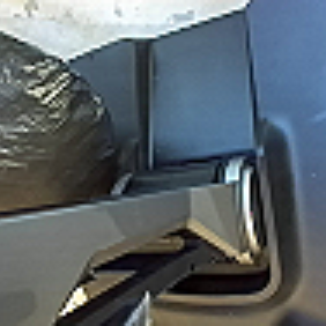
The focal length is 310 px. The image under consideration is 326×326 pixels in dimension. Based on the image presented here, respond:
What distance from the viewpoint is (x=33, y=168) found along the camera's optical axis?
1.157 feet

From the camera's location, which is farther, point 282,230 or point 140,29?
point 140,29

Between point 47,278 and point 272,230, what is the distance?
0.259 meters

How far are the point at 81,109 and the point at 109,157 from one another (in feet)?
0.294

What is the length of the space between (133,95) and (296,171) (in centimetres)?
28.8

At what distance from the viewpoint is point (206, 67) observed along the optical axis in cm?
47.8

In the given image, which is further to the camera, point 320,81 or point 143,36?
point 143,36

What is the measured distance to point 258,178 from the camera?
35.4 centimetres

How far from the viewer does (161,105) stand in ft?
1.672

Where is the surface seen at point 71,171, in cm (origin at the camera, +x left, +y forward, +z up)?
(10.3, 37.3, -1.0)

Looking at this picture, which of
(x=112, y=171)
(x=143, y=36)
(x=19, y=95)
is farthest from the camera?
(x=143, y=36)

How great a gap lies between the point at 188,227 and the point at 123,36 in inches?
28.27

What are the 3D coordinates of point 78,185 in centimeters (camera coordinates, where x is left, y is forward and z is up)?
(10.0, 39.2, -2.7)

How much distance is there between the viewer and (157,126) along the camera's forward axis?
19.86 inches

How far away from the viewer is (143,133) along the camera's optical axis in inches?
20.06

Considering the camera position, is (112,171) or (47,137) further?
(112,171)

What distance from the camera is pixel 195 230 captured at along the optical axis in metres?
0.270

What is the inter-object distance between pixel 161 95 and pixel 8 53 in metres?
0.235

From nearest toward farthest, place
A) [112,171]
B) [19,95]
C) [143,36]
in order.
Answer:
[19,95]
[112,171]
[143,36]

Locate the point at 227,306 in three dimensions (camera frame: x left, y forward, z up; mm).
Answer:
(-75, 357, -167)

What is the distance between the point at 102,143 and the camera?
0.383 m

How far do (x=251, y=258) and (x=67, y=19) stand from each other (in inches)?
34.93

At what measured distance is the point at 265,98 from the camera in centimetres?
39.4
